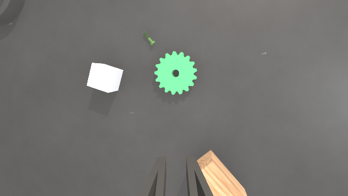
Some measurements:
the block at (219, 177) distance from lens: 8 inches
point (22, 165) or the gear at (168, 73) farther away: point (22, 165)
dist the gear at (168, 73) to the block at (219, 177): 5 inches
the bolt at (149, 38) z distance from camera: 8 inches
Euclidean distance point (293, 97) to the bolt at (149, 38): 7 inches
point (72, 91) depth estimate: 9 inches
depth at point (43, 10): 9 inches
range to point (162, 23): 8 inches
